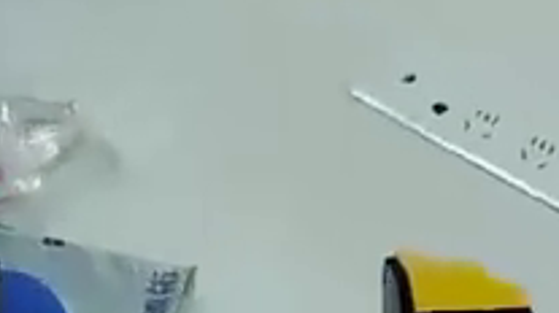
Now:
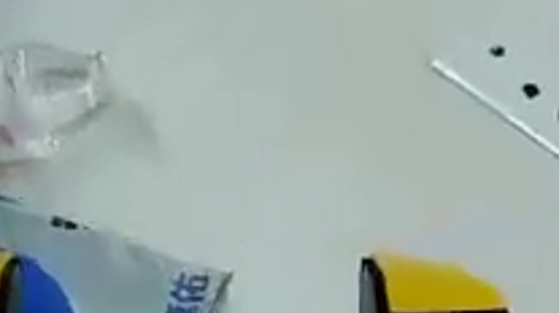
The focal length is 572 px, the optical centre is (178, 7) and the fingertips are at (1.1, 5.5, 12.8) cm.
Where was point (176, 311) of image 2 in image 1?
[153, 303]
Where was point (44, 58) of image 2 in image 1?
[25, 108]
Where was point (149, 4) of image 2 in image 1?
[110, 60]
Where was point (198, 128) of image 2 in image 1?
[159, 160]
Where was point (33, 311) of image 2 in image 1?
out of view
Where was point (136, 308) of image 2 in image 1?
[120, 305]
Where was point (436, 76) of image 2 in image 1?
[355, 103]
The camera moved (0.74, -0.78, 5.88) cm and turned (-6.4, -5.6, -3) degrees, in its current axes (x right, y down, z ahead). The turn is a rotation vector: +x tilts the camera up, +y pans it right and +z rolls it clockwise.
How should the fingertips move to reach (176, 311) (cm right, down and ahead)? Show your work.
Same point in image 1: (153, 303)
Lens distortion: significant, but it mostly cancels in the depth
With the camera's turn undone = (153, 303) rotated by (6.4, 5.6, 3) degrees = (196, 226)
Shift in y = 226 - 311 = -85 px
Pixels from centre = 226 - 7 = 219 px
Depth = (focal length × move down - pixels from centre × move ahead) / shift = (572 × (-0.78) - 219 × 5.88) / (-85) = (-446.16 - 1287.72) / (-85) = -1733.88 / (-85) = 20.4 cm
Right of the camera ≈ -0.1 cm
Down from the camera ≈ 12.1 cm
Offset = (right, down, depth) - fingertips = (-0.1, 12.1, 20.4) - (1.1, 5.5, 12.8) = (-1.2, 6.6, 7.6) cm
Between the fingers? no
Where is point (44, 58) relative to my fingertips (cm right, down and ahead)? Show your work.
Same point in image 1: (25, 108)
Lens distortion: too large to triangulate
Estimated depth ≈ 28.5 cm
Right of the camera = (x - centre x) × depth / focal length = (44 - 178) × 28.5 / 572 = -6.7 cm
Down from the camera = (y - centre y) × depth / focal length = (58 - 7) × 28.5 / 572 = 2.5 cm
Offset = (right, down, depth) - fingertips = (-6.7, 2.5, 28.5) - (1.1, 5.5, 12.8) = (-7.8, -3.0, 15.7) cm
Between the fingers? no
